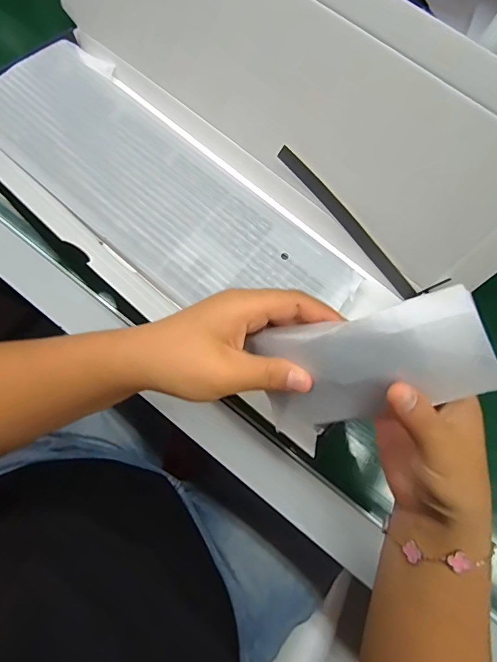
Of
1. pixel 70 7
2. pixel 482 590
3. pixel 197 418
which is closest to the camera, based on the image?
pixel 482 590

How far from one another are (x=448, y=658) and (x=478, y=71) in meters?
0.381

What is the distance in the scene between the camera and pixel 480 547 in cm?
25.7

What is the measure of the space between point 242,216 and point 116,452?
316 millimetres

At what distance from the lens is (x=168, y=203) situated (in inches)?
16.20

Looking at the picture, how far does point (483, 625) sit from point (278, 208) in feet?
1.160

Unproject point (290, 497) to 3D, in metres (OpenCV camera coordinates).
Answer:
(0.036, 0.136, 0.376)

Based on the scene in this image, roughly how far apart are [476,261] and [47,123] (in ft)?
1.499

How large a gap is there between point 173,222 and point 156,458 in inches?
12.91

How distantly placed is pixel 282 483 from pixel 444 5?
0.649 metres

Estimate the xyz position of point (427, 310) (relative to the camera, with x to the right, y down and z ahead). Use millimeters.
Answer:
(92, -13, 208)

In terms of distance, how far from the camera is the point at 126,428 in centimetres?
53.6

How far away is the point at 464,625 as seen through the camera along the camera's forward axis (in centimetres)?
27.5

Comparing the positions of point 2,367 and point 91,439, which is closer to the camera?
point 2,367

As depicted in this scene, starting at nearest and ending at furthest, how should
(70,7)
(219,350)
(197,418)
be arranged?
(219,350), (197,418), (70,7)

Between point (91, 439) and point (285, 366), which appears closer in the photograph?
point (285, 366)

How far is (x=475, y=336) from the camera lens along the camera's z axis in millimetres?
197

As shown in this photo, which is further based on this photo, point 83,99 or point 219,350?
point 83,99

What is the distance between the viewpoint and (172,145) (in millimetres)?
421

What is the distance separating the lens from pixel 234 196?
41.3 centimetres

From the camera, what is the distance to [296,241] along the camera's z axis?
15.94 inches

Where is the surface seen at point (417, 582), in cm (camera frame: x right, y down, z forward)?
(10.3, 14.7, 27.5)

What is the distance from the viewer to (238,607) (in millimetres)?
479
